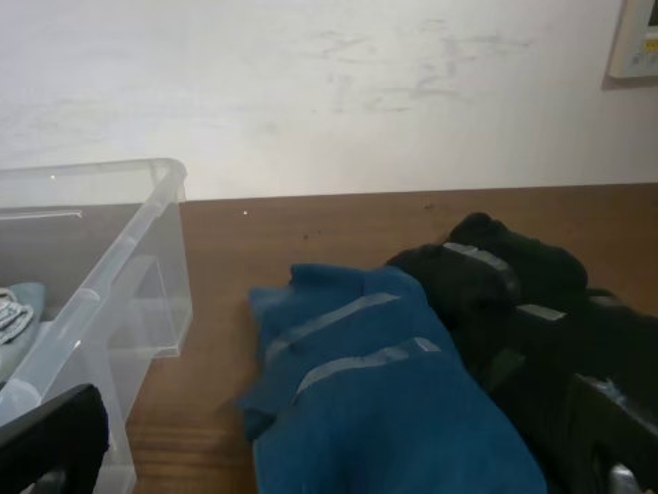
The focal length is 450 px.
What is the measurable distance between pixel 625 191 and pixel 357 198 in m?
0.36

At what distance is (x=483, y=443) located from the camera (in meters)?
0.19

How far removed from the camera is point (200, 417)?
305 millimetres

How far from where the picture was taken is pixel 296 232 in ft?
1.75

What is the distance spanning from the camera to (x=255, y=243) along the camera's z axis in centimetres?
51.7

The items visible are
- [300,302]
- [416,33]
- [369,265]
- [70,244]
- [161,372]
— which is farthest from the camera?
[416,33]

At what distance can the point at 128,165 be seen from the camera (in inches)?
14.43

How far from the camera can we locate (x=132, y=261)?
0.812 feet

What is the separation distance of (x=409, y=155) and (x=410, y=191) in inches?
2.06

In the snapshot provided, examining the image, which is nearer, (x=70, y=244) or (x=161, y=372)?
(x=161, y=372)

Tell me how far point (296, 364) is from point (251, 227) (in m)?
0.32

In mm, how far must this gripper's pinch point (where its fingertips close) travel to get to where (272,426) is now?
153

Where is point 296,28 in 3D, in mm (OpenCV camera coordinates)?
(-38, -259, 523)

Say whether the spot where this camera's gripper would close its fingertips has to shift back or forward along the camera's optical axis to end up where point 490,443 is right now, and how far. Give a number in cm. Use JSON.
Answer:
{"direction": "forward", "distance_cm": 9.5}

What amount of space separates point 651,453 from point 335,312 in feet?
0.75

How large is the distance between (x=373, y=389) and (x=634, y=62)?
547mm

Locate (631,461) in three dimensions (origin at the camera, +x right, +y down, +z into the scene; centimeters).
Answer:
(4.8, 3.4, 7.1)

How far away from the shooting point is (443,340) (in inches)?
9.73

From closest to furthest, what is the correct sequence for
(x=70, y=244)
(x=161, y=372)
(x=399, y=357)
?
(x=399, y=357), (x=161, y=372), (x=70, y=244)

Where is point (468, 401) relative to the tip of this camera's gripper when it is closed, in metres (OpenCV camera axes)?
(0.067, 0.037, 0.112)

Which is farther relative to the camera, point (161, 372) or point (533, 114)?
point (533, 114)

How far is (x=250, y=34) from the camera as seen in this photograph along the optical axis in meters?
0.53

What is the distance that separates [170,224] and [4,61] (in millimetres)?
411

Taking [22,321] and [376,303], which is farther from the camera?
[22,321]

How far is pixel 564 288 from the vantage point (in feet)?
1.09

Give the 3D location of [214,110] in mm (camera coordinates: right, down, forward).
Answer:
(-149, -177, 572)

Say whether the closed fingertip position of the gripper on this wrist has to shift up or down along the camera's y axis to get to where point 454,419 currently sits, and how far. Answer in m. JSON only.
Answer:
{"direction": "down", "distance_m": 0.042}
